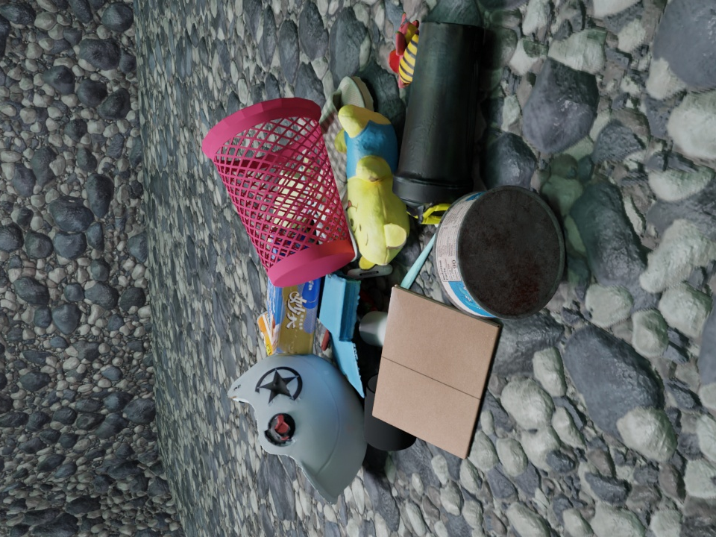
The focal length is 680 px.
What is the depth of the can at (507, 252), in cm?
67.7
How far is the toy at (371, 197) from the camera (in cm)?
94.0
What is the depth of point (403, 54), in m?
0.807
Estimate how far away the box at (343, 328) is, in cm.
106.3
